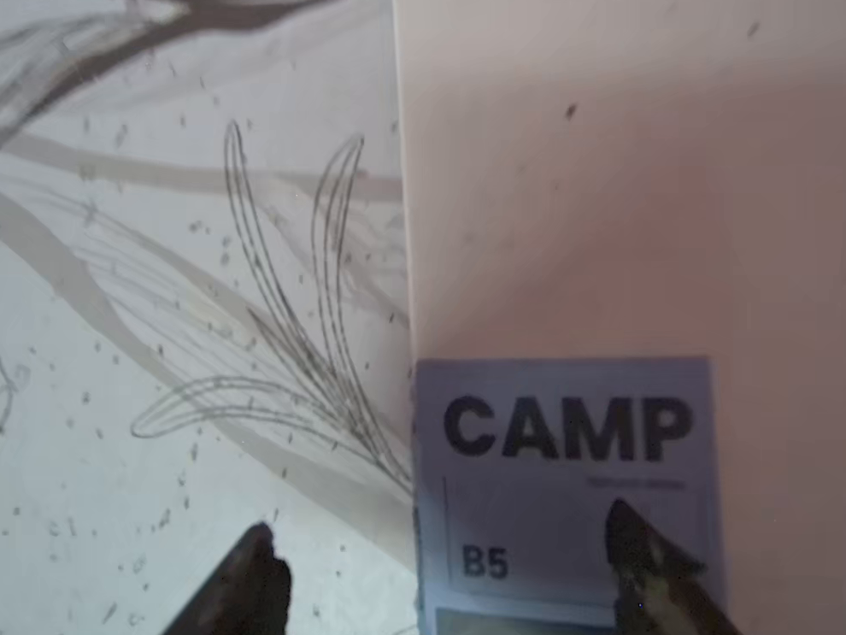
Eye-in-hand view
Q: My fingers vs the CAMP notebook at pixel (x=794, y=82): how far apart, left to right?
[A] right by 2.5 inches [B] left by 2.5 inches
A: [A]
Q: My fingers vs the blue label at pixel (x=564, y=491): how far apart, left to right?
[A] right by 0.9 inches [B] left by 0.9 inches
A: [A]
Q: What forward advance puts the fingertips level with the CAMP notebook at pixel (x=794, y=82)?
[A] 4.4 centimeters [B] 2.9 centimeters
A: [A]
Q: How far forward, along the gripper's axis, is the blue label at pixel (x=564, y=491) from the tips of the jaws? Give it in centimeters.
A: 1.7 centimeters
